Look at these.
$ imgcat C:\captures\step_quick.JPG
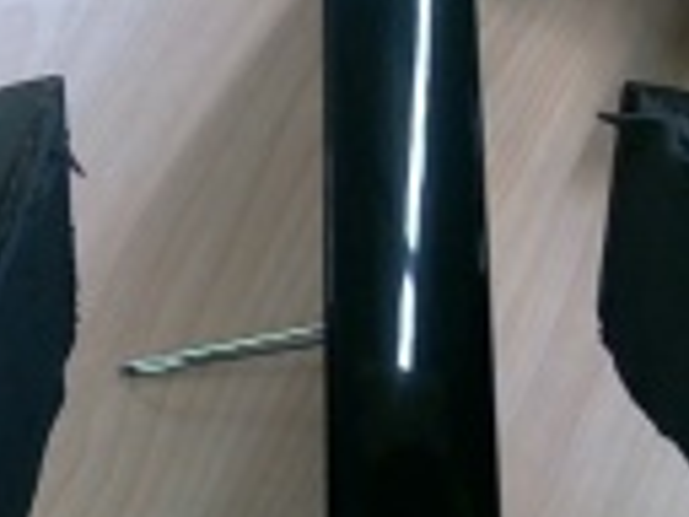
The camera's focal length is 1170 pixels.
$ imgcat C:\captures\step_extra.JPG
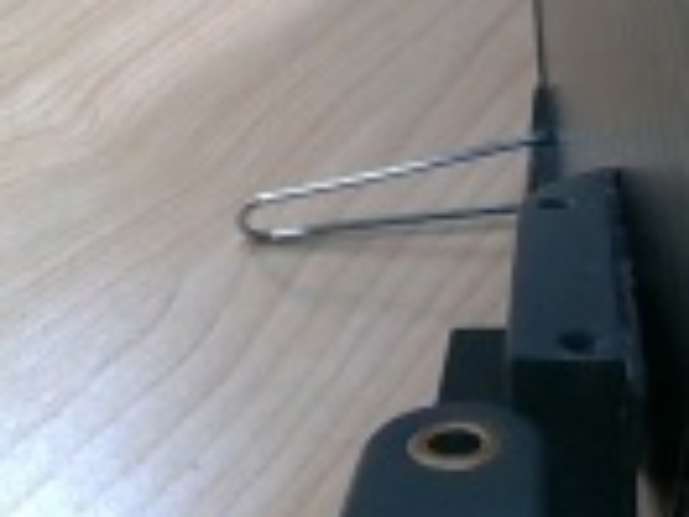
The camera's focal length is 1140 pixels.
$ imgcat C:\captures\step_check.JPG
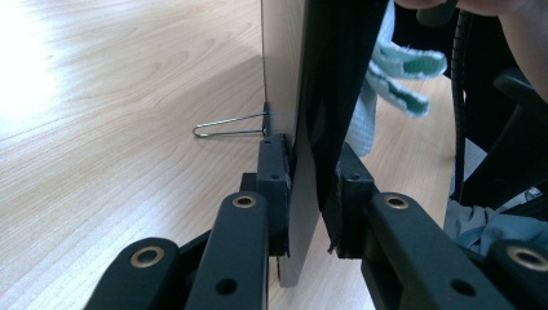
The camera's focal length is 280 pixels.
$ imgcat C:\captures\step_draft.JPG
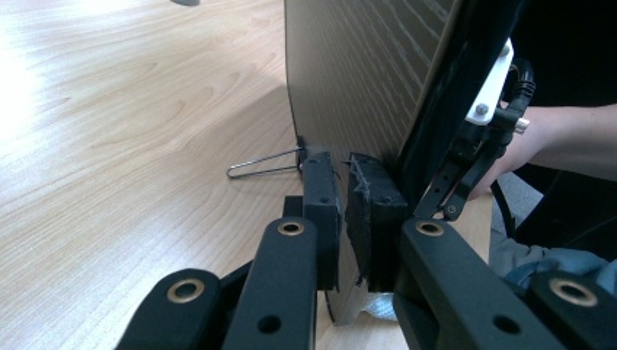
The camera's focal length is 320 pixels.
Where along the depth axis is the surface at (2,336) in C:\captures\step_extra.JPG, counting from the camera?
24.2 cm.

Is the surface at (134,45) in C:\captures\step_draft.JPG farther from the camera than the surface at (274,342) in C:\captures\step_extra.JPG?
Yep.

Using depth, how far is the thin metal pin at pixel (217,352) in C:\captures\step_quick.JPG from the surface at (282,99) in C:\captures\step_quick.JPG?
9.1 cm.

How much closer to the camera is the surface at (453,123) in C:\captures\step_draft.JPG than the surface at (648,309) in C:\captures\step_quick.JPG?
3.0 cm.

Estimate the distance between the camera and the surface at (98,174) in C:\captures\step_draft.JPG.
24.0 cm.

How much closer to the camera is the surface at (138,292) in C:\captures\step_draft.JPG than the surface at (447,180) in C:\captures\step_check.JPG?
15.2 cm.

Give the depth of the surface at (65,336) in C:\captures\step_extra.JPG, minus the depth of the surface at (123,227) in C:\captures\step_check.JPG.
4.8 cm.

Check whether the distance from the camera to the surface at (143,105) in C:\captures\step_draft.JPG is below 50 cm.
Yep.

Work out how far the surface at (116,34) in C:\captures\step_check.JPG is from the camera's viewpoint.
31.2 cm.

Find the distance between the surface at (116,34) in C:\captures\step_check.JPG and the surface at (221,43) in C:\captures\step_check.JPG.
12.0 cm.

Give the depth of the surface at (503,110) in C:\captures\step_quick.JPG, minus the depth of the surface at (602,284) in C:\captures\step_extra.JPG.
33.3 cm.

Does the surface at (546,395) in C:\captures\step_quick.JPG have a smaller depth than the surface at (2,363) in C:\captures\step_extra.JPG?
Nope.

